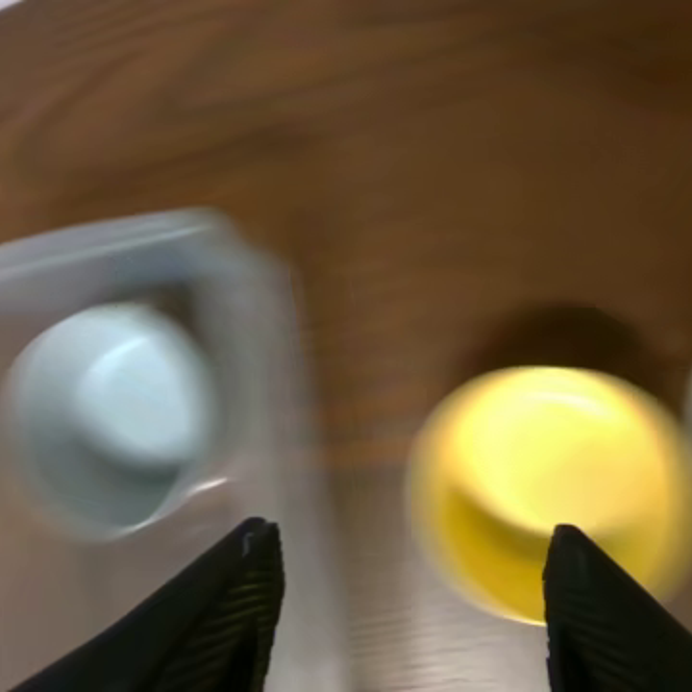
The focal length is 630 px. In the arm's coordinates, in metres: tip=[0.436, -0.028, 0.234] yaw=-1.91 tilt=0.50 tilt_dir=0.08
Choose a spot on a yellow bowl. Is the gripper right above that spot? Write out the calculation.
Yellow bowl: pixel (550, 444)
Where the gripper would land: (505, 422)
Error right in the image ≈ 0.024 m
Error up in the image ≈ -0.012 m
Image right, in the arm's axes = (cos(yaw), sin(yaw)) = (cos(-1.91), sin(-1.91)) = (-0.333, -0.943)
Image up, in the arm's axes = (-sin(yaw), cos(yaw)) = (0.943, -0.333)
Move = error right · image right + error up · image up = 0.024 · (-0.333, -0.943) + (-0.012) · (0.943, -0.333) = (-0.019, -0.019) m
New position = tip + move = (0.436, -0.028) + (-0.019, -0.019) = (0.417, -0.047) m
Length of the move = √((-0.019)² + (-0.019)²) = 0.027 m
Lined up (within 0.02 m)? 0.027 ≥ 0.02, so no
